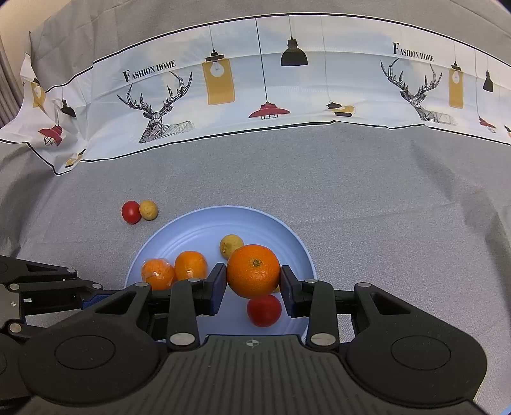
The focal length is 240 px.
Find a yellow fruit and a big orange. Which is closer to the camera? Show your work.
Yellow fruit: pixel (229, 242), depth ~ 24.8 cm
Big orange: pixel (252, 265), depth ~ 13.8 cm
Depths: 13.8 < 24.8
Closer to the camera: big orange
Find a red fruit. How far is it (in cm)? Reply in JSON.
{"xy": [130, 211], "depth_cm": 30.7}
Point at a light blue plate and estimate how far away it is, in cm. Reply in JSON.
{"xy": [199, 231], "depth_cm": 27.8}
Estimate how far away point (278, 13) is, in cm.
35.7
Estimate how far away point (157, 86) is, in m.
0.462
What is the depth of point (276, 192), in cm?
31.4
